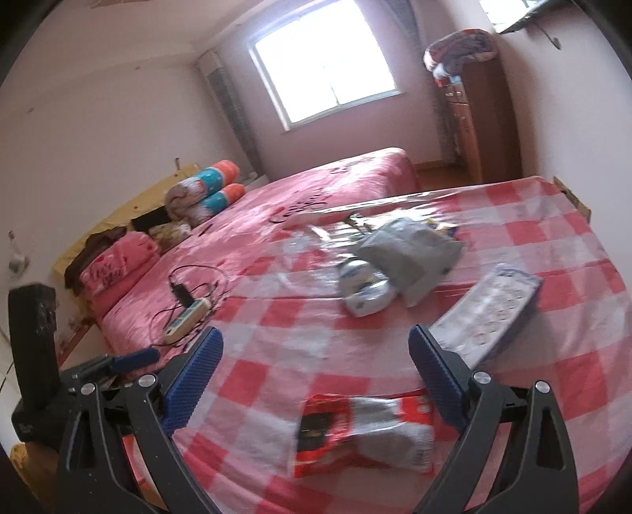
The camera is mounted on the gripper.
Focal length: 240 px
At which pixel can you see the grey bag, and how far away, in centimeters? (Use "N/A" if it's out of view.)
=> [410, 248], 26.3 cm
Any white pack in view?
=> Yes
Tell me the distance from the camera to the red-and-silver wrapper. Measure in centimeters. (Use "N/A" if it's out of view.)
=> 13.5 cm
